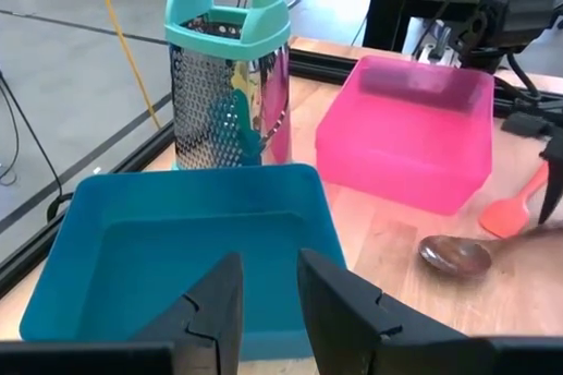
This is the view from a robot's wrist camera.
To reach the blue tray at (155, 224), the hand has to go left.
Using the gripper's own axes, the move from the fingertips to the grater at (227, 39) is 1.7cm left, 8.2cm up and 24.8cm forward.
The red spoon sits 41.1cm from the gripper's fingertips.
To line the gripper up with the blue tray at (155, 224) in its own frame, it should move 10.3cm left and 11.2cm down.
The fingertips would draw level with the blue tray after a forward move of 28.2cm.
